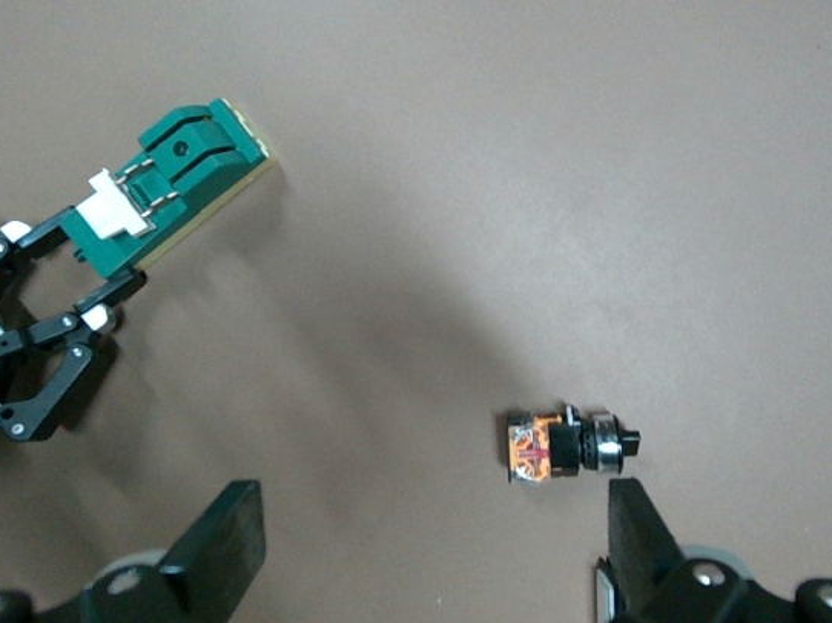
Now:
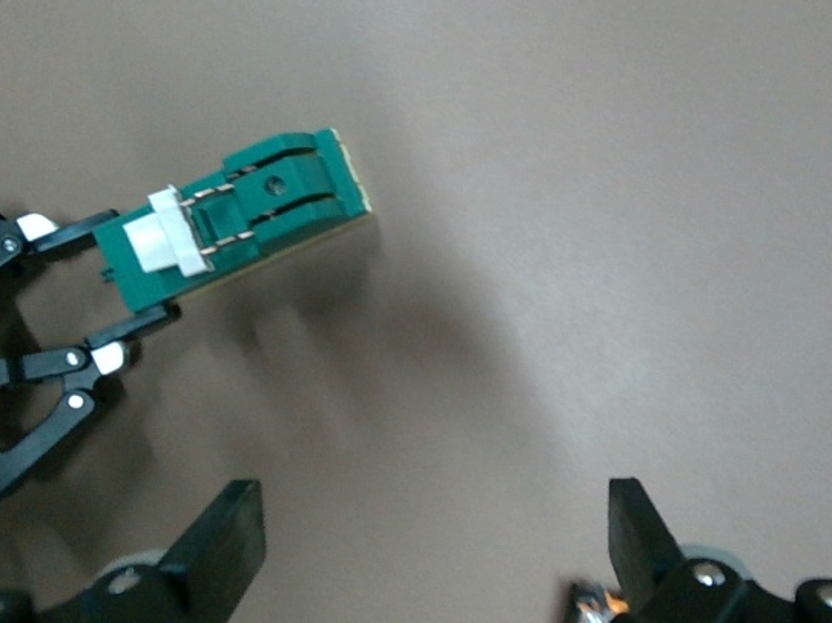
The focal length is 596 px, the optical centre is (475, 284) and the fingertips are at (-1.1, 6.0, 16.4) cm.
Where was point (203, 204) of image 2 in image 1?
[135, 180]
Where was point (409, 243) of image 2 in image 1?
[310, 177]
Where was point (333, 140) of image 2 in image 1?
[225, 107]
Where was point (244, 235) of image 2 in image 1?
[171, 195]
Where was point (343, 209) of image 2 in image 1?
[244, 157]
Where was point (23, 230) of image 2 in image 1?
[6, 235]
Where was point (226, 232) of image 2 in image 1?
[156, 195]
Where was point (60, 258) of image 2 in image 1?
[43, 254]
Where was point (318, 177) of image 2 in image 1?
[217, 136]
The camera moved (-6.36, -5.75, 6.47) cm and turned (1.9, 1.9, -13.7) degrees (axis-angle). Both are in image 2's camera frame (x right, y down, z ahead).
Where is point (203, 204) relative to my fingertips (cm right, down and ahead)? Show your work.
Same point in image 1: (135, 180)
Lens distortion: small
With the camera's turn undone = (135, 180) rotated by (-1.9, -1.9, 13.7) degrees = (144, 118)
Disparity in y = 118 - 204 = -86 px
Pixels from centre = 118 - 284 = -166 px
Depth = (focal length * move down - pixels from centre * move ahead) / disparity = (596 * (-5.75) - (-166) * 6.47) / (-86) = (-3427 - (-1074.02)) / (-86) = -2352.98 / (-86) = 27.4 cm
Right of the camera = (x - centre x) * depth / focal length = (203 - 475) * 27.4 / 596 = -12.5 cm
Down from the camera = (y - centre y) * depth / focal length = (204 - 284) * 27.4 / 596 = -3.7 cm
From the fingertips = (right, down, depth) - fingertips = (-12.5, -3.7, 27.4) - (-1.1, 6.0, 16.4) = (-11.4, -9.7, 11.0) cm
Would the fingertips close on that exact spot? no
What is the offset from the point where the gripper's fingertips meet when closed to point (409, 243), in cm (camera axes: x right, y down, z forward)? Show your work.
Same point in image 1: (310, 177)
Lens distortion: small
With the camera's turn undone = (310, 177) rotated by (-1.9, -1.9, 13.7) degrees = (318, 158)
Disparity in x = 318 - 409 = -91 px
Pixels from centre = 318 - 475 = -157 px
Depth = (focal length * move right - pixels from centre * move ahead) / disparity = (596 * (-6.36) - (-157) * 6.47) / (-91) = (-3790.56 - (-1015.79)) / (-91) = -2774.77 / (-91) = 30.5 cm
Right of the camera = (x - centre x) * depth / focal length = (409 - 475) * 30.5 / 596 = -3.4 cm
Down from the camera = (y - centre y) * depth / focal length = (243 - 284) * 30.5 / 596 = -2.1 cm
From the fingertips = (right, down, depth) - fingertips = (-3.4, -2.1, 30.5) - (-1.1, 6.0, 16.4) = (-2.3, -8.1, 14.1) cm
Would the fingertips close on that exact spot? no
